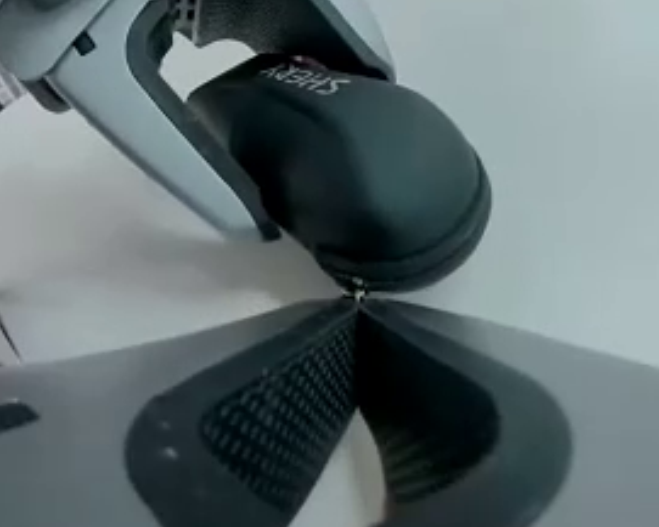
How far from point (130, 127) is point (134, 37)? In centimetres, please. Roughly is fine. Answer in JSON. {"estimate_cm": 3}
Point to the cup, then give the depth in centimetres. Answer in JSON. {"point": null, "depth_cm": null}
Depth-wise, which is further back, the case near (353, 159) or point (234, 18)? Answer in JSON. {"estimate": "point (234, 18)"}
